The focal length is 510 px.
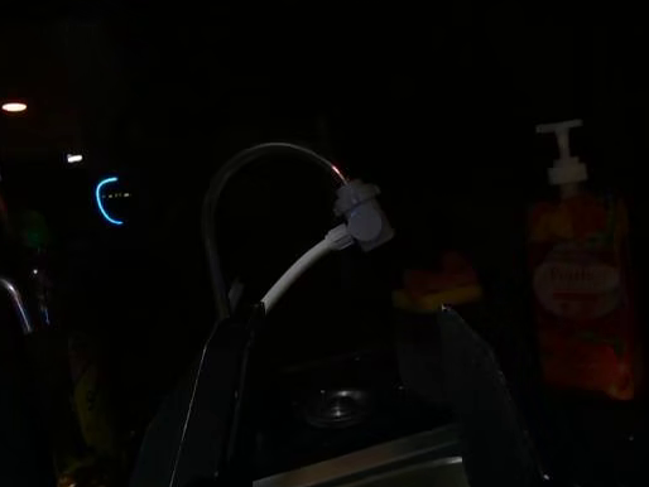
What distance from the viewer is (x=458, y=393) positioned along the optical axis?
0.10 metres

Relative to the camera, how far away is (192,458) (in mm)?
64

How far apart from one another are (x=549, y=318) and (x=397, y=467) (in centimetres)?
20.9

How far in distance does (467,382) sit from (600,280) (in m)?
0.45

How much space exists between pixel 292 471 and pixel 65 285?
0.28 m

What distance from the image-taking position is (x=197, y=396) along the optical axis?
73 millimetres

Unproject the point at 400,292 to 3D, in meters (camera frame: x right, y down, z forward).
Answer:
(0.083, 0.053, 0.570)

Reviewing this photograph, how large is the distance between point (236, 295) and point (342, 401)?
16.5 centimetres

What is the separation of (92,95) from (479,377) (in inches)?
21.52

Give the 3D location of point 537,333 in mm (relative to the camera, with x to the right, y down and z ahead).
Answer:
(214, 91, 525)

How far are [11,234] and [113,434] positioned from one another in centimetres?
23.2

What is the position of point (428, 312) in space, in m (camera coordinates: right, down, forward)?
(0.107, 0.071, 0.536)

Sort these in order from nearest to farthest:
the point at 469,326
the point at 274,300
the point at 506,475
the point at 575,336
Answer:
the point at 506,475, the point at 469,326, the point at 274,300, the point at 575,336

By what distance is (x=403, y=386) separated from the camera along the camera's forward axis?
58.8cm

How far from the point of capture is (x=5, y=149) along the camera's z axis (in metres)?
0.52

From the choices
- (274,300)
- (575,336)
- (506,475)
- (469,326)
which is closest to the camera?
(506,475)

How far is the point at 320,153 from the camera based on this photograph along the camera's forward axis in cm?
46.7

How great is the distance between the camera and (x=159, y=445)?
0.07 m

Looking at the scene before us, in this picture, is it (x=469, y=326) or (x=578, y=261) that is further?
(x=578, y=261)

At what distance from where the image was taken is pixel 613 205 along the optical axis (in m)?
0.47

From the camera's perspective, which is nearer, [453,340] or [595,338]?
[453,340]

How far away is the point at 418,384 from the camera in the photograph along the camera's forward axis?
57.0cm
